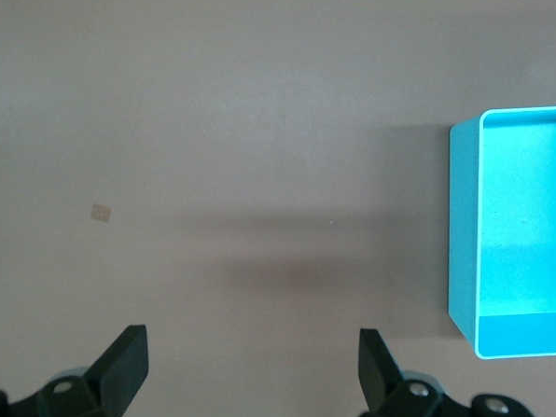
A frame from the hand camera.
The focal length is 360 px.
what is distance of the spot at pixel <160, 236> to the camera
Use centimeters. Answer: ~56.0 cm
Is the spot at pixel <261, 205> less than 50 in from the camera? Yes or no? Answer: yes
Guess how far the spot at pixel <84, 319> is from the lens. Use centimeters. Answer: ~58.3 cm
